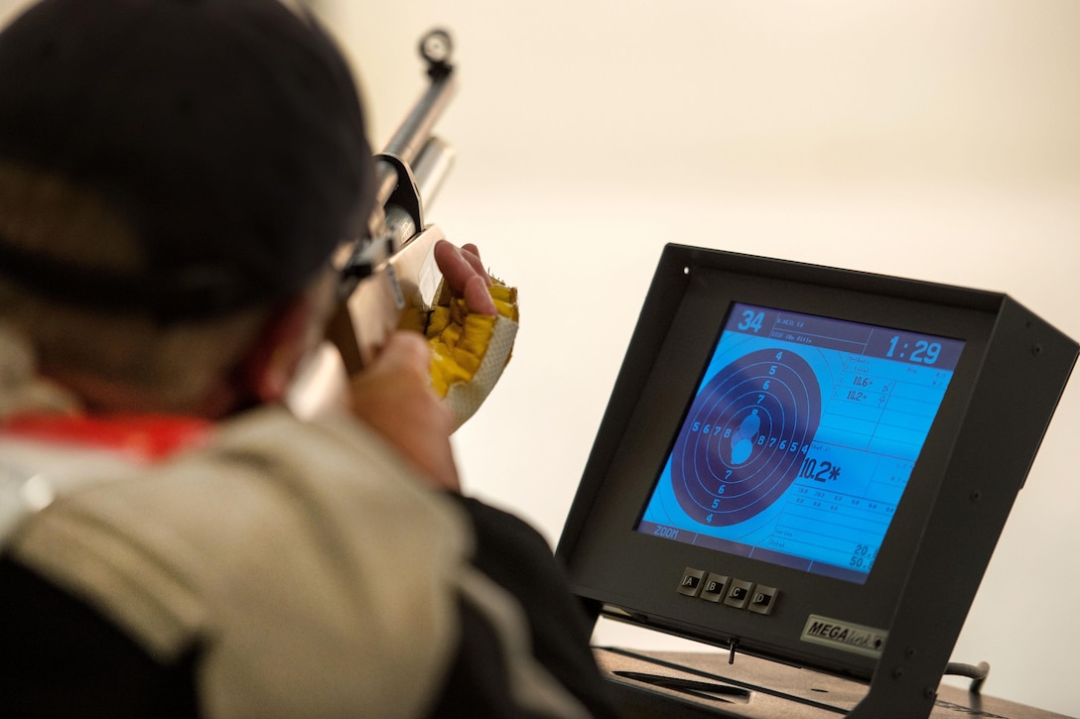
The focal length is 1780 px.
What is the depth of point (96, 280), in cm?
77.8
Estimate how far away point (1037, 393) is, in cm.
113.9
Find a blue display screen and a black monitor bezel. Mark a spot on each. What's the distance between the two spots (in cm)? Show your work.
Blue display screen: at (801, 439), depth ≈ 119.4 cm
Black monitor bezel: at (665, 401), depth ≈ 125.7 cm
Offset across the image ≈ 9.0 cm
Depth offset = 125.7 - 119.4 = 6.3 cm
Distance = √(offset across the image² + depth offset²) = √(9.0² + 6.3²) = 11.0 cm
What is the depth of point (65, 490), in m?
0.769
